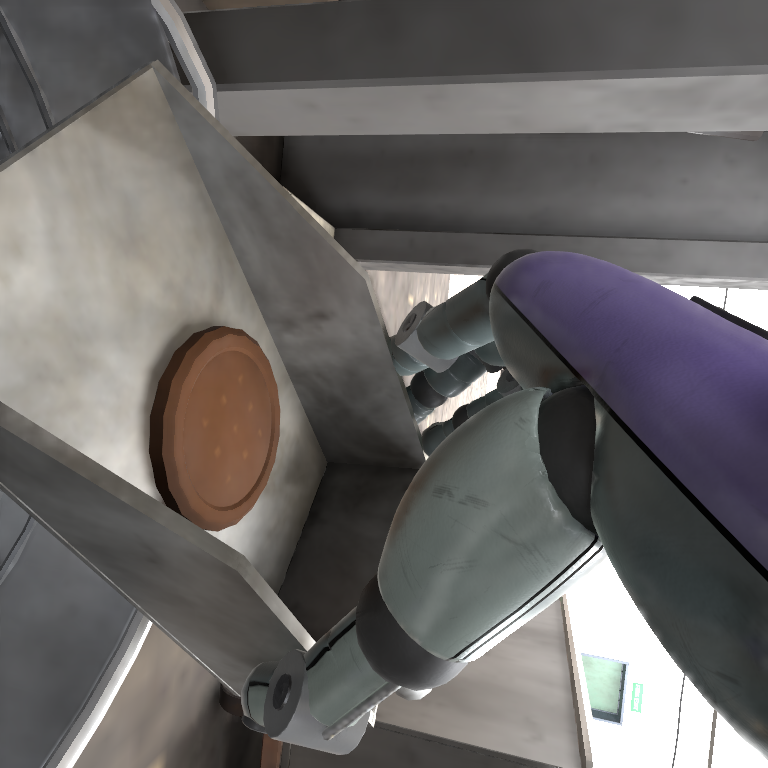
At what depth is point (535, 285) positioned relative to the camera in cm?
10.7

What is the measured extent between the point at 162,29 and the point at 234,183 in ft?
0.303

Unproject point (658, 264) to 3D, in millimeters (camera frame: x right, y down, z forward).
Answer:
(360, -157, 755)

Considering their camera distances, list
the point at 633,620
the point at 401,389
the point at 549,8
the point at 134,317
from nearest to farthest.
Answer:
the point at 134,317
the point at 401,389
the point at 549,8
the point at 633,620

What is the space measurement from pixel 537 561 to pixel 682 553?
25mm

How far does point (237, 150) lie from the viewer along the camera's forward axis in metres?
0.140

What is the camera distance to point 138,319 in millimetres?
128

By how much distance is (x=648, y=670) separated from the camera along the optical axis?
792.1 centimetres

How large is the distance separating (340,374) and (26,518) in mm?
148

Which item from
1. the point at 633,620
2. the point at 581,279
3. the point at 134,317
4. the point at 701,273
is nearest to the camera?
the point at 581,279

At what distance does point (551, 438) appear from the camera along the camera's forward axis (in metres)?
0.081

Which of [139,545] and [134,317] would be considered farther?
[134,317]

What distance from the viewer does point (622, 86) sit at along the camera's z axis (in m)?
0.301

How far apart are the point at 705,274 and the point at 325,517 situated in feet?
2.336

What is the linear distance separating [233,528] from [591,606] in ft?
29.601

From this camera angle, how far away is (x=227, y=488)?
15.3 cm

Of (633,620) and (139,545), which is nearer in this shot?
(139,545)

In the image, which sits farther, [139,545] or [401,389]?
[401,389]

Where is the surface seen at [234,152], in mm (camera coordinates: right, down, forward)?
(-37, -57, 141)

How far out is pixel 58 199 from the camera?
108mm

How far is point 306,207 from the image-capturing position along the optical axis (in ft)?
2.482

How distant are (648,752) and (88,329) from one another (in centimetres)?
1001.6

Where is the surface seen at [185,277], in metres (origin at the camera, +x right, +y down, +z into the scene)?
(-0.049, -0.027, 0.143)
